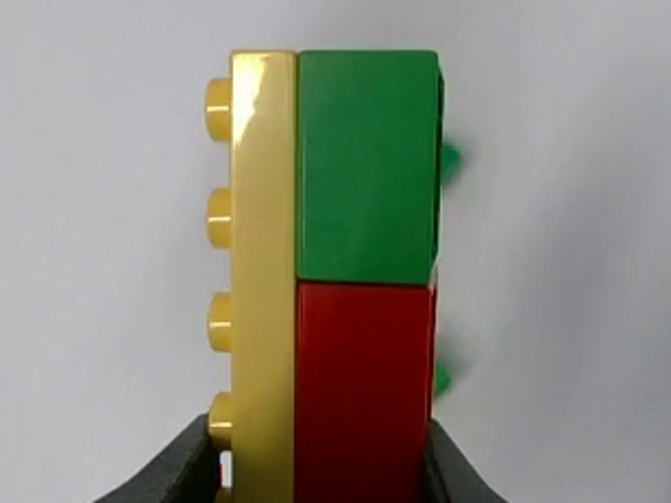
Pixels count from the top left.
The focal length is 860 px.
The estimated width of the green brick at pixel 367,105 is 19 mm.
The red lego block at pixel 362,334 is at a depth of 124 mm.
The span of the green brick at pixel 367,105 along its longest direction is 32 mm.
The scene depth at the green brick at pixel 367,105 is 118 mm.
